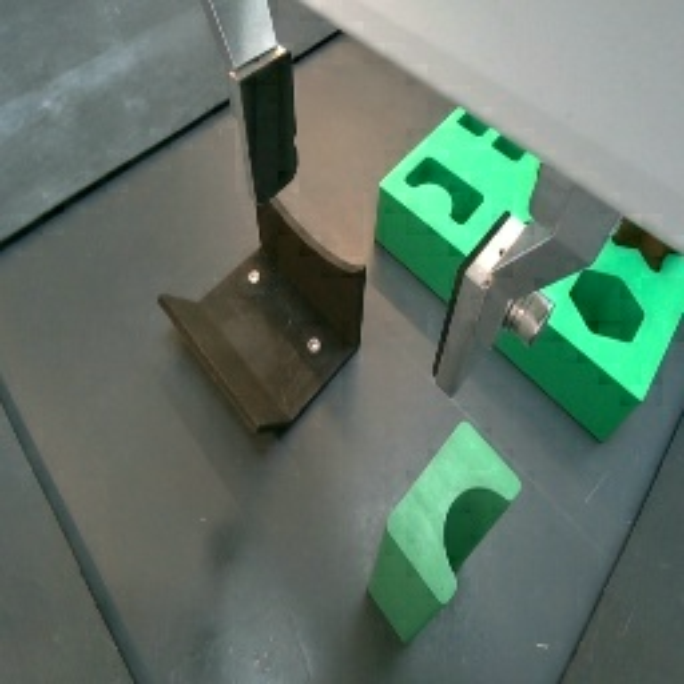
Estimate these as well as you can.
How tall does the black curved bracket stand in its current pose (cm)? It's 6.1 centimeters tall.
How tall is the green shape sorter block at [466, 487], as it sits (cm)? It's 10.0 centimeters tall.
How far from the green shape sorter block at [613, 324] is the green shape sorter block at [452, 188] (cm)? Looks like 15.6 centimeters.
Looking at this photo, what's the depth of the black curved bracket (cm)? The black curved bracket sits about 34.3 centimeters away.
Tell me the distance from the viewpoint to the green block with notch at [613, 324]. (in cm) Somewhere near 33.1 centimeters.
